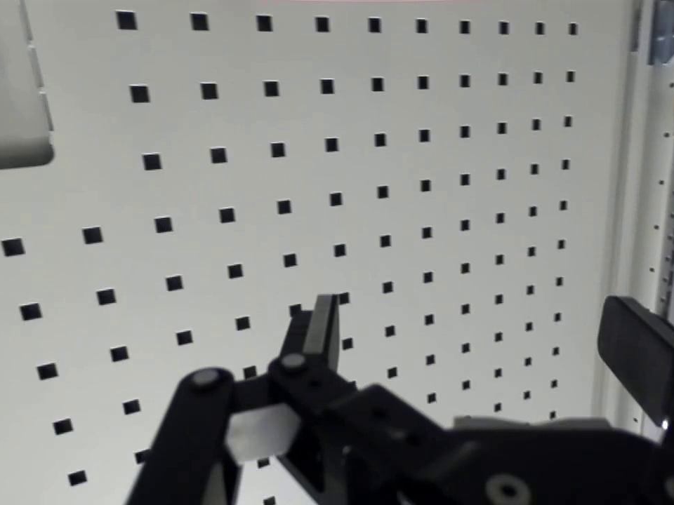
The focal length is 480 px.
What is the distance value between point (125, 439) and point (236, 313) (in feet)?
0.344

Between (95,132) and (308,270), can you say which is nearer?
(95,132)

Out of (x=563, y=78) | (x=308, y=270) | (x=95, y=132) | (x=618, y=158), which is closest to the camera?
(x=95, y=132)

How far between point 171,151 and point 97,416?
0.560 feet

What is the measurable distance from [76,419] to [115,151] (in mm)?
165

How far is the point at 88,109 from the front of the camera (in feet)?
0.903

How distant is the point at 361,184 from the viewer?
0.350 metres

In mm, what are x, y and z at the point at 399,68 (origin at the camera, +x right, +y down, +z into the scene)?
(46, -132, 342)

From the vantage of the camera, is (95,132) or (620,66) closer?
(95,132)

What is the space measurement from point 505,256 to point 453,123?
130 millimetres

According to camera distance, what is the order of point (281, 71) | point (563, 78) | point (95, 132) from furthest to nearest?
point (563, 78) > point (281, 71) > point (95, 132)

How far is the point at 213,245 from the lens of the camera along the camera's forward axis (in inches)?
12.48

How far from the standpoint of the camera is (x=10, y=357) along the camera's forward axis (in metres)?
0.286

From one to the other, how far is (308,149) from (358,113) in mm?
45

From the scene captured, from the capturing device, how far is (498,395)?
0.455 meters

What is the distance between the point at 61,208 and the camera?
28.0cm

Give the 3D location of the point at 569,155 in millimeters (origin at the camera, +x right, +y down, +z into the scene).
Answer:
(213, -89, 425)

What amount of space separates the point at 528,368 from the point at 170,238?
0.354 m

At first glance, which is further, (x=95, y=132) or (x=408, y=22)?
(x=408, y=22)

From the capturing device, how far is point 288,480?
0.379 meters

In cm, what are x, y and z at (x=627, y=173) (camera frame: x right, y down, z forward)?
(29.1, -7.9, 46.1)

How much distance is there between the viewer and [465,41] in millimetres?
359

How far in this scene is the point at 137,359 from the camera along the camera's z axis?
31.3 centimetres
